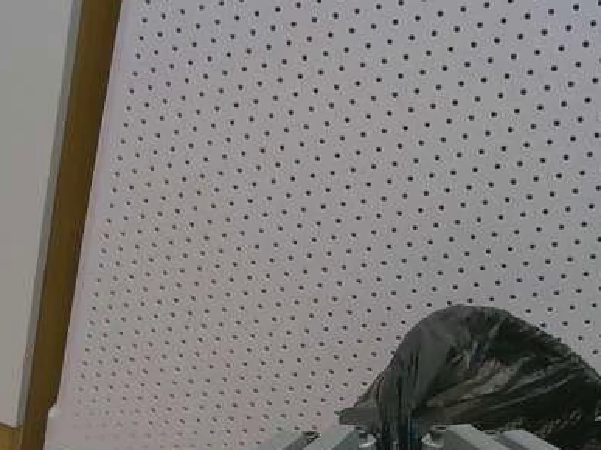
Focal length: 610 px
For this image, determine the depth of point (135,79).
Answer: Its depth is about 60.5cm.
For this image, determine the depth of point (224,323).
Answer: Its depth is about 61.8cm.
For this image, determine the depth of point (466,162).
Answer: Its depth is about 52.7cm.
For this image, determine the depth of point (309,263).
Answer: Its depth is about 58.2cm.
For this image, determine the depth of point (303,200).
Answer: Its depth is about 57.5cm.
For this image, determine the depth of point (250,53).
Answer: Its depth is about 56.9cm.
